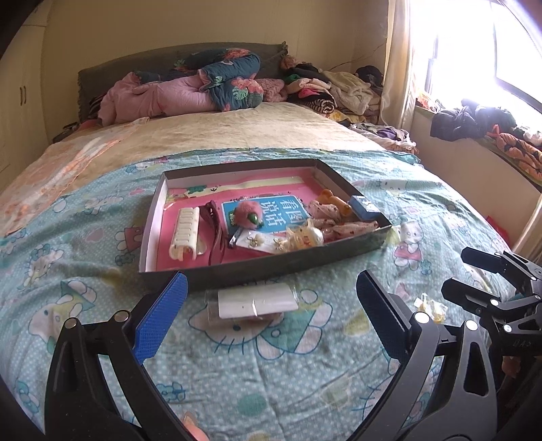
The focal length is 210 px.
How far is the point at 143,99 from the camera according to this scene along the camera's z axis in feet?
3.104

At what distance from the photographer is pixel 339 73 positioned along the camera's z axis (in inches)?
63.93

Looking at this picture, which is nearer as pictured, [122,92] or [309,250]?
[309,250]

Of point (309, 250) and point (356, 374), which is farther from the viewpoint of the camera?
point (309, 250)

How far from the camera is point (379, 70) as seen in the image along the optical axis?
1562mm

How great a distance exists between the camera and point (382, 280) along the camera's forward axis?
0.211 metres

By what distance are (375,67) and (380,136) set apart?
107.8cm

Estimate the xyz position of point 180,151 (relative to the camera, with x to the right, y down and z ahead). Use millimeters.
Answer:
(-239, -171, 500)

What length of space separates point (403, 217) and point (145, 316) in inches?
14.67

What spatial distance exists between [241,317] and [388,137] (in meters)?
1.553

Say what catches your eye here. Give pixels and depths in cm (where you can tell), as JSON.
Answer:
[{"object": "pink pompom", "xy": [247, 215], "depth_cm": 25.5}, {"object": "dark red hair clip", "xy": [216, 233]}, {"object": "card", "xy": [262, 242], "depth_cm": 24.0}, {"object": "clear bag", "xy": [255, 300]}, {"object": "white comb clip", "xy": [184, 233], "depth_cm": 20.9}, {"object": "blue box", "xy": [365, 207], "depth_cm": 26.3}]

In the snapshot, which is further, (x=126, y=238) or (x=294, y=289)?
(x=126, y=238)

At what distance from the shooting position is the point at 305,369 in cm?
14.0

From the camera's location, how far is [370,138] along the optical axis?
1.313m

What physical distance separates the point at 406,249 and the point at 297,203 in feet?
0.607

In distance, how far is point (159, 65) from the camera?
4.401ft

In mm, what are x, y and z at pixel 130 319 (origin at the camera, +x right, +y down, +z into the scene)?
(-56, 41, 61)

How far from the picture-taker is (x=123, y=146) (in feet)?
1.878
